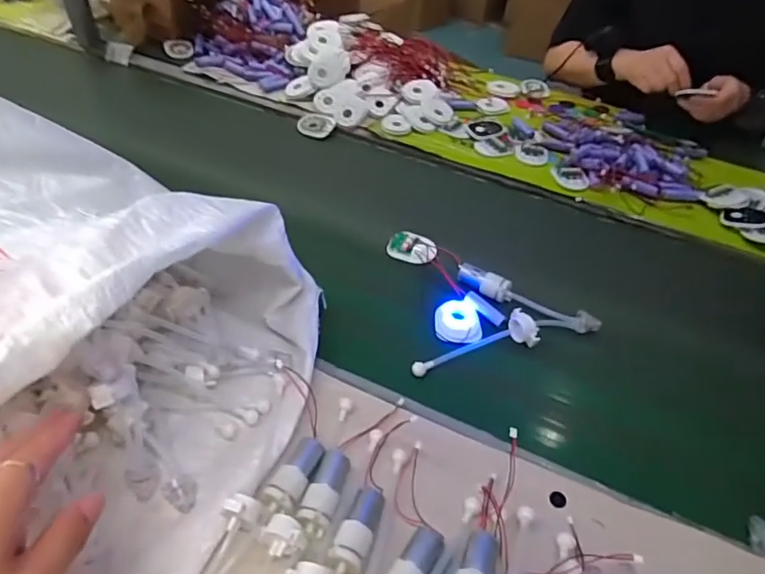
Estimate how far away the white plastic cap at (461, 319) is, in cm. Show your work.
Edge pixels: (434, 321), (480, 321)
True span ≈ 4.9 cm
Apparent span = 480 - 434 = 46 px
Focal length ≈ 540 px
Distance from the camera = focal length * true span / apparent span = 540 * 4.9 / 46 = 57.5 cm
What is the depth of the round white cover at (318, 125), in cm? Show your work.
Edge pixels: (297, 121), (334, 130)
True span ≈ 5.9 cm
Apparent span = sqrt((334 - 297)^2 + (130 - 121)^2) = 38 px
Distance from the camera = focal length * true span / apparent span = 540 * 5.9 / 38 = 83.8 cm
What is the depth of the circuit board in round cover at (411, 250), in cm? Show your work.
Edge pixels: (388, 240), (437, 256)
True span ≈ 6.2 cm
Apparent span = sqrt((437 - 388)^2 + (256 - 240)^2) = 52 px
Distance from the camera = focal length * true span / apparent span = 540 * 6.2 / 52 = 64.4 cm
